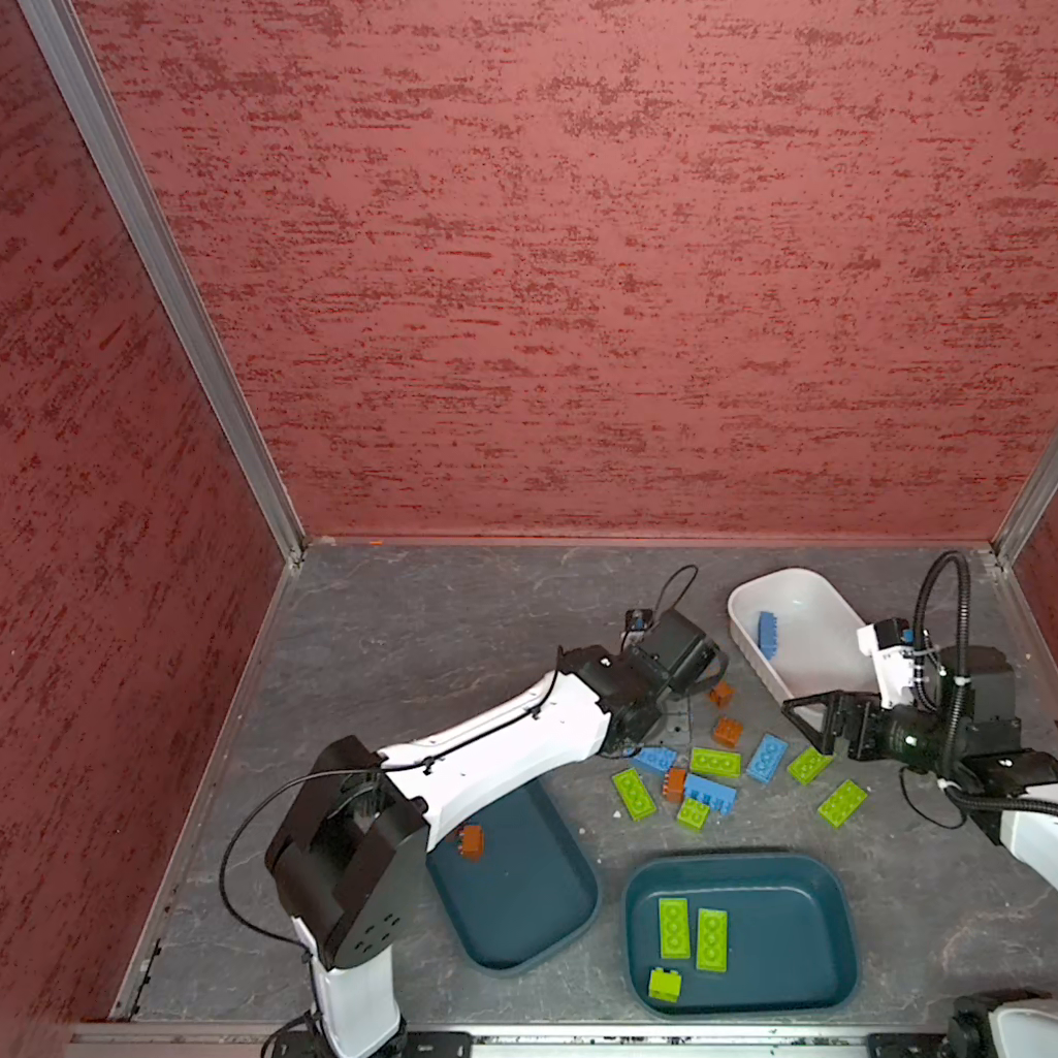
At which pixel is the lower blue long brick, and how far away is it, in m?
(715, 796), 0.930 m
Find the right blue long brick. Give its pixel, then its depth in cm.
(771, 750), 99.7 cm
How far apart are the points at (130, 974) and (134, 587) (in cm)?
44.4
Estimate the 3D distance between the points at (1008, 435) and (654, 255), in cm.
61.2
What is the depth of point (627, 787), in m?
0.960
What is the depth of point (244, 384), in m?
1.062
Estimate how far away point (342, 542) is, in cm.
127.0
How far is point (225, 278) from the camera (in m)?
0.943
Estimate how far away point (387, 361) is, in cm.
102.4
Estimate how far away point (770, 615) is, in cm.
112.6
